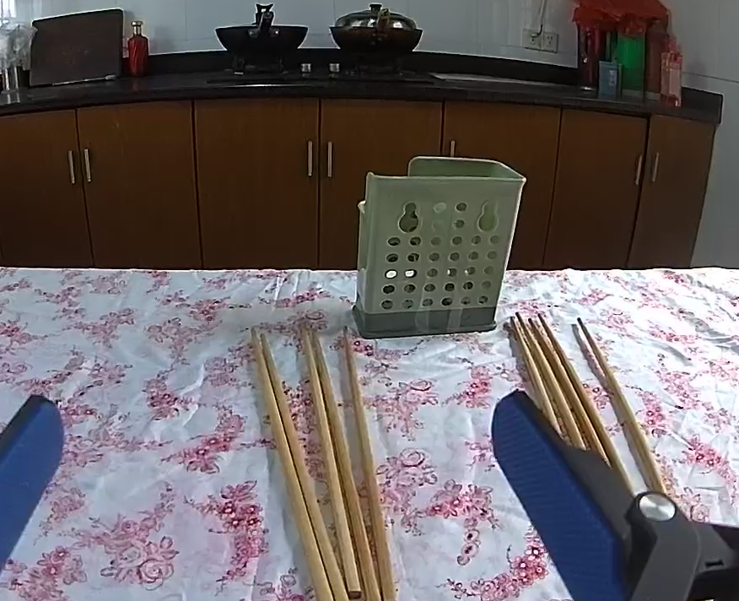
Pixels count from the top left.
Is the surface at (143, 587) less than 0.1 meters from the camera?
no

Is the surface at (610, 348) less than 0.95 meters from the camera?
yes

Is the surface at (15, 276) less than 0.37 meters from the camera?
no

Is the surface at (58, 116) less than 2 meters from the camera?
yes

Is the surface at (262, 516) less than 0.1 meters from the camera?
no

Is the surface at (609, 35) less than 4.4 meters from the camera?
yes

